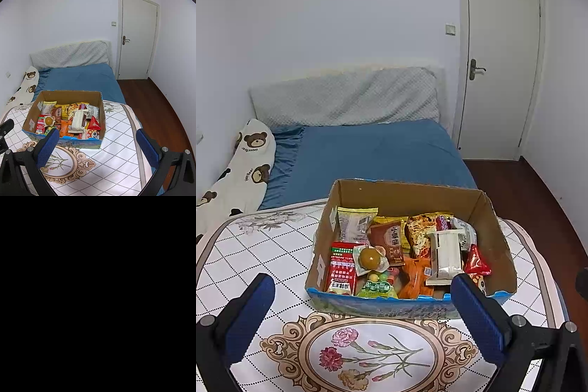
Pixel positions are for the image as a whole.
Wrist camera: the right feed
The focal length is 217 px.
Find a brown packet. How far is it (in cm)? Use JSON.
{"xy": [390, 240], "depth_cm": 40.6}
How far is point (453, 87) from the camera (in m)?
1.410
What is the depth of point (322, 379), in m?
0.288
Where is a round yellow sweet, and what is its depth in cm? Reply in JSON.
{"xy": [369, 258], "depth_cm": 37.9}
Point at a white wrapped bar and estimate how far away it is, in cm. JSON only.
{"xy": [446, 260], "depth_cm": 35.3}
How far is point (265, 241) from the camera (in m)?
0.447
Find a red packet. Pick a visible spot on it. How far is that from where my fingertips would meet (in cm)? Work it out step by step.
Where the fingertips would meet: pixel (360, 266), depth ≈ 13.1 cm
Red packet: pixel (340, 271), depth ≈ 38.8 cm
Ahead = object depth − fingertip depth = 38.8 − 13.1 = 25.7 cm
Right of the fingertips ≈ -3.7 cm
Down from the fingertips ≈ 8.0 cm
Distance = √(ahead² + right² + down²) = √(25.7² + (-3.7)² + 8.0²) = 27.2 cm
